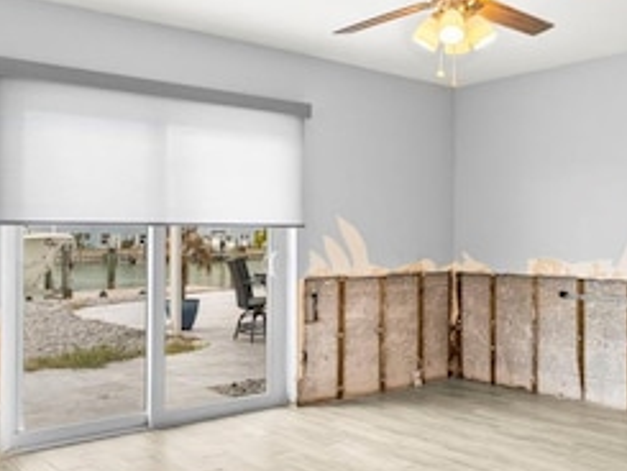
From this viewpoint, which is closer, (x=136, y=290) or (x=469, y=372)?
(x=136, y=290)

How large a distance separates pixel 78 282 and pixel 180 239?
81 centimetres

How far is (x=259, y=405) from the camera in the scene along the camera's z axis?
5.85 m

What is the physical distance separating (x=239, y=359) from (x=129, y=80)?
10.3 ft

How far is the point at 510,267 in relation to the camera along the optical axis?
21.1 feet

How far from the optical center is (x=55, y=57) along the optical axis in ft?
16.1

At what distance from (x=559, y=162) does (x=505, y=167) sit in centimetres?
59

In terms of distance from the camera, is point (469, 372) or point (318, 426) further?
point (469, 372)

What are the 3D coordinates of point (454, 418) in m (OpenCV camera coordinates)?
(1.09, 1.40, 5.43)

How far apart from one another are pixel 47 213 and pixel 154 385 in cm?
140

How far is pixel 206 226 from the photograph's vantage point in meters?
5.45

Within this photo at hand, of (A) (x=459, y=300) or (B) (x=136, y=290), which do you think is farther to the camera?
(A) (x=459, y=300)

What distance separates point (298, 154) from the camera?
5.90m

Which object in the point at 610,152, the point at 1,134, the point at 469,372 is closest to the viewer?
the point at 1,134

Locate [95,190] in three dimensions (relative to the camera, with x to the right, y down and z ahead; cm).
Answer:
(-139, -29, 498)

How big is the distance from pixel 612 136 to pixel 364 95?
2.14m

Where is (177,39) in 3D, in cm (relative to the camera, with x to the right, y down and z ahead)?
(-94, -141, 537)

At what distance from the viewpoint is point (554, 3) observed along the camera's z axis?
4.44 m

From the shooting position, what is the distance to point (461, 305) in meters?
6.88

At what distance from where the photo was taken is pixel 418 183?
670 centimetres

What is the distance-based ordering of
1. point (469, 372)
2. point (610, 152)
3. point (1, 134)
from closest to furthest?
point (1, 134) < point (610, 152) < point (469, 372)

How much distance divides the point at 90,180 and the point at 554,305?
384cm

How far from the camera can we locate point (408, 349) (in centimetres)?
658
